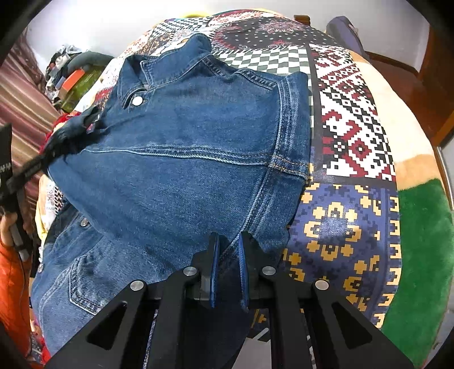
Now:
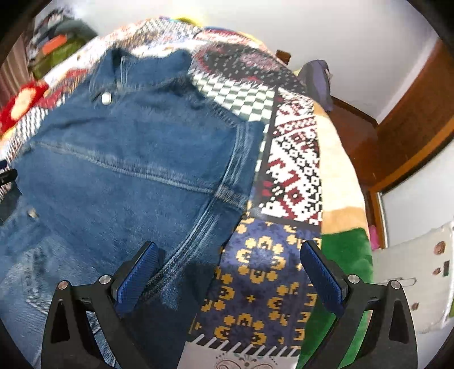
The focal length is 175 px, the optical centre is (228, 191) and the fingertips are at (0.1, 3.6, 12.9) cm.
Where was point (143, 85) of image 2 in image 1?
[169, 78]
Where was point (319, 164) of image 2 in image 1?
[376, 110]
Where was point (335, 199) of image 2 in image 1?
[402, 148]
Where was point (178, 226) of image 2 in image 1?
[234, 207]
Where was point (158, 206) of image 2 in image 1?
[210, 188]
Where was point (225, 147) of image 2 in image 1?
[271, 111]
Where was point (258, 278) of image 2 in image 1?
[330, 254]
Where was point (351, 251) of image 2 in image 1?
[430, 210]
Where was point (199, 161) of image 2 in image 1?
[246, 132]
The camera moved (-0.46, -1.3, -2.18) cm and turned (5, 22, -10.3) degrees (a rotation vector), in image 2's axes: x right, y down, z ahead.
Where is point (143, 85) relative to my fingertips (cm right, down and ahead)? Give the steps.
Same point in image 1: (169, 78)
Lens distortion: too large to triangulate
Depth by eye ≈ 20.6 cm
Right of the camera ≈ -13.1 cm
Down from the camera ≈ -16.2 cm
From the fingertips = (right, down, depth) - fingertips = (-13.1, -16.2, 20.6) - (0.1, 3.6, 12.9) = (-13.2, -19.8, 7.7) cm
Between the fingers? no
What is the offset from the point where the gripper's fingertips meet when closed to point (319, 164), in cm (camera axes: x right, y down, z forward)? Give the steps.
Same point in image 1: (376, 110)
Lens distortion: too large to triangulate
Depth by eye ≈ 19.9 cm
Right of the camera ≈ 11.5 cm
Down from the camera ≈ -3.4 cm
From the fingertips = (right, down, depth) - fingertips = (11.5, -3.4, 19.9) - (0.1, 3.6, 12.9) = (11.4, -7.0, 7.0) cm
Between the fingers? no
